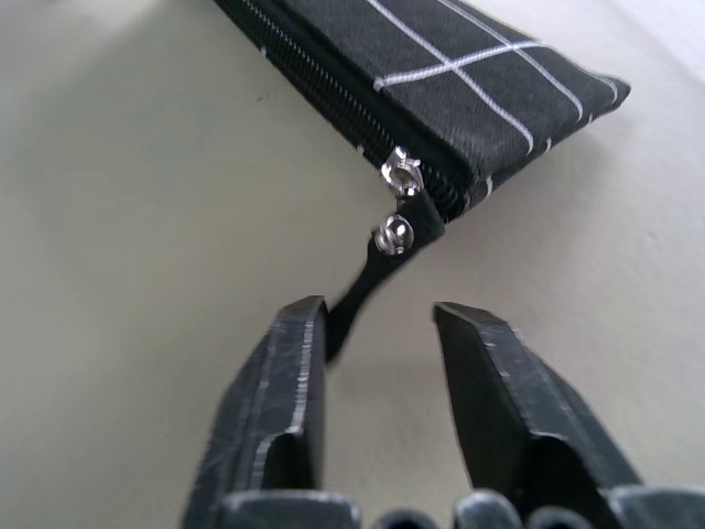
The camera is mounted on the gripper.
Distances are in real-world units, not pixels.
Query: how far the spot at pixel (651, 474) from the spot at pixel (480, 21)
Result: 15.1 cm
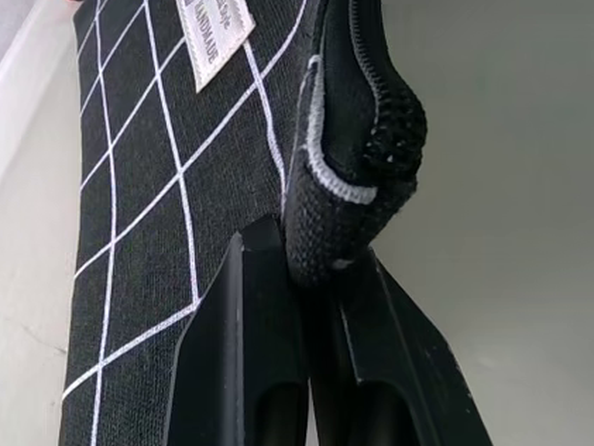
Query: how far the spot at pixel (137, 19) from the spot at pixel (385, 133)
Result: 16.6 cm
